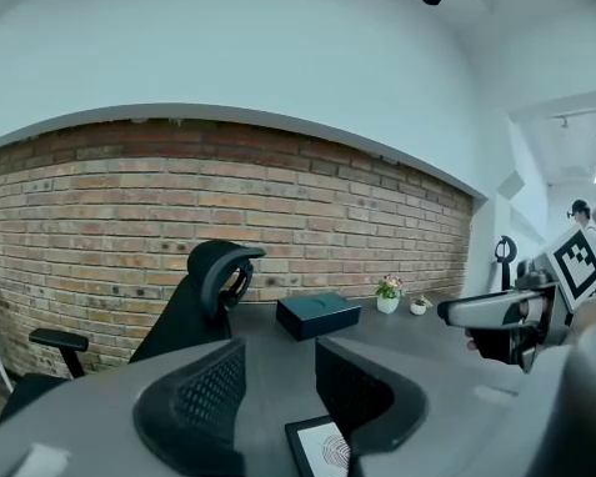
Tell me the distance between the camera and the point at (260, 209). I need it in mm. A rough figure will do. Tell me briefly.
Somewhere near 672 mm.
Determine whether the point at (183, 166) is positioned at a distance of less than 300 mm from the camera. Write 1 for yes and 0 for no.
0
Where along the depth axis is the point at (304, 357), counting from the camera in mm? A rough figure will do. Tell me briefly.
I'd say 401 mm.
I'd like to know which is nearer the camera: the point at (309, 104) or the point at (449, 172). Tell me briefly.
It looks like the point at (309, 104) is nearer.
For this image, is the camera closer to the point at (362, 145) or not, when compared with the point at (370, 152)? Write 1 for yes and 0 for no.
1
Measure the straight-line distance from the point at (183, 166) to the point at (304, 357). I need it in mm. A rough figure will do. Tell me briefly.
They're about 698 mm apart.
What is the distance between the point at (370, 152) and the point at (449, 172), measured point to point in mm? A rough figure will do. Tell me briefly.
Looks like 466 mm.
